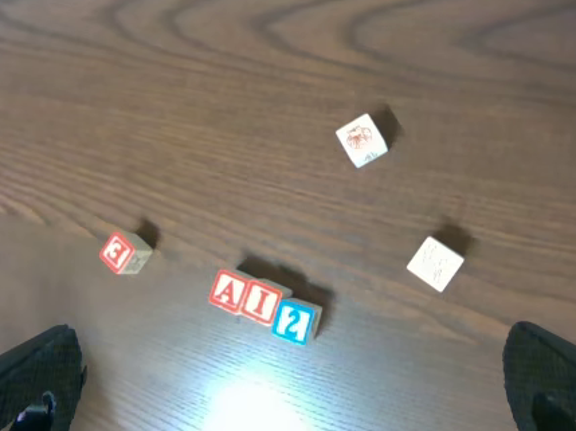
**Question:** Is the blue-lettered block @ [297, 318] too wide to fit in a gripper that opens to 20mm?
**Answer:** Yes

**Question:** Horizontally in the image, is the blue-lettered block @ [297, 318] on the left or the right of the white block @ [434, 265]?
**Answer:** Left

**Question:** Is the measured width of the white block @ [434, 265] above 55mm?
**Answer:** No

